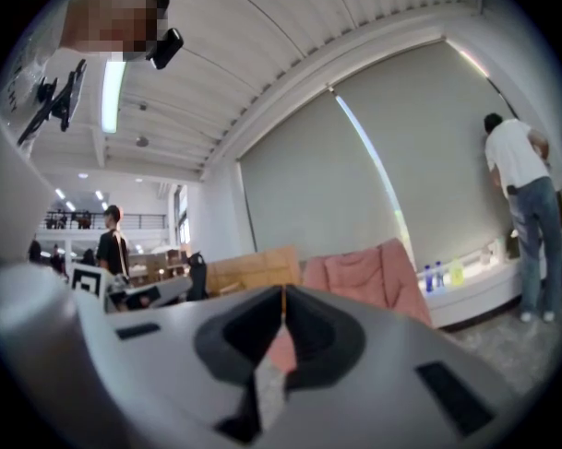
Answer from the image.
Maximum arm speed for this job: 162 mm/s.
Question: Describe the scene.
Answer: A wide-angle view from a gripper shows a large indoor space with a white ceiling and big grey blinds over the windows. A pink padded seat and some cardboard stand beyond the gripper, with bottles on a ledge to the right. One person in a white top and jeans stands at the right, and another in dark clothing is at the left.

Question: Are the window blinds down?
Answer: Yes, they're down.

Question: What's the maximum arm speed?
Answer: 162 mm/s

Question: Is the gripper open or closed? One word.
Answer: Closed

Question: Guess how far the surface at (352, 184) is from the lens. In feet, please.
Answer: 3.6

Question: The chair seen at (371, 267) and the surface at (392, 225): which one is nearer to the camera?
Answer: chair seen at (371, 267)

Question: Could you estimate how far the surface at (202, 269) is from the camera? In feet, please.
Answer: 4.3

